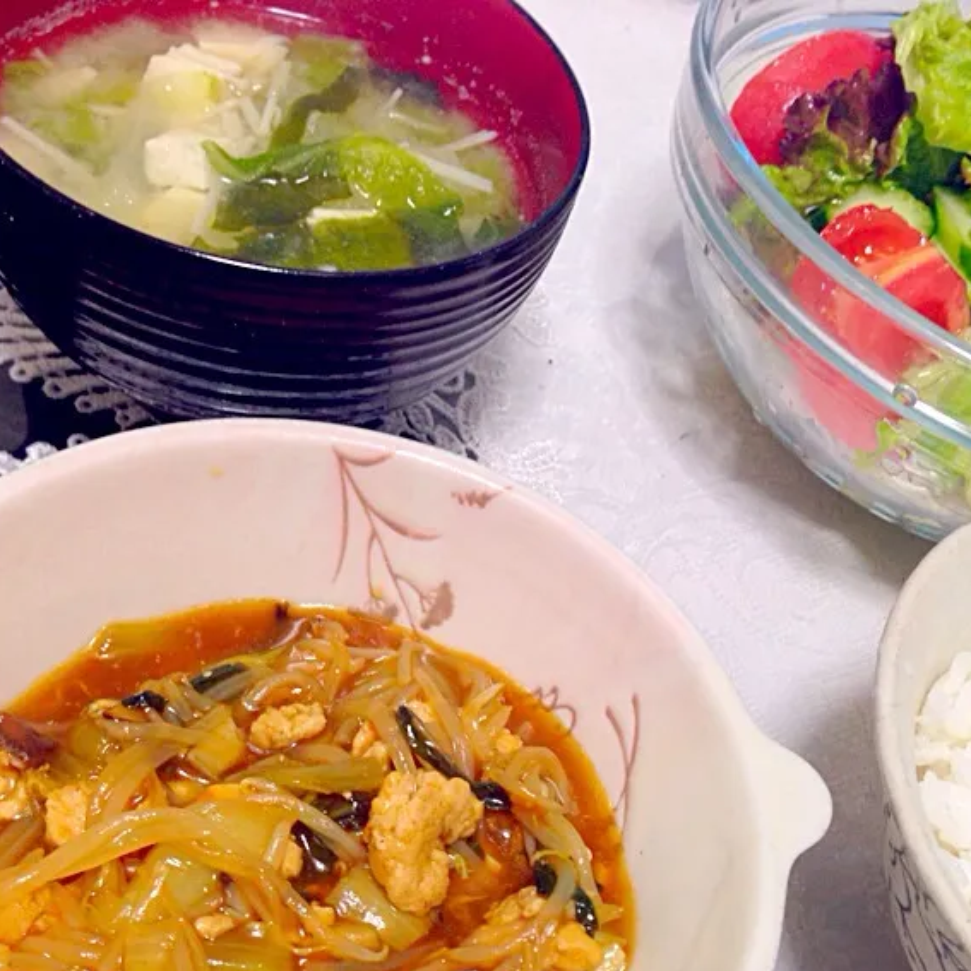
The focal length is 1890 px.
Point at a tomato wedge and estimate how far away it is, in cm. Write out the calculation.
Location: (863, 322)
Endpoints: (834, 435), (903, 218)
Size in pixels = √((903 − 834)² + (435 − 218)²) = 228 px
Physical size ≈ 4.4 cm
Depth = focal length × physical size ÷ size in pixels = 1890 × 4.4 ÷ 228 = 36.5 cm
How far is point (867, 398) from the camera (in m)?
0.358
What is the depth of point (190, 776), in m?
0.301
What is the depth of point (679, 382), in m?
0.402
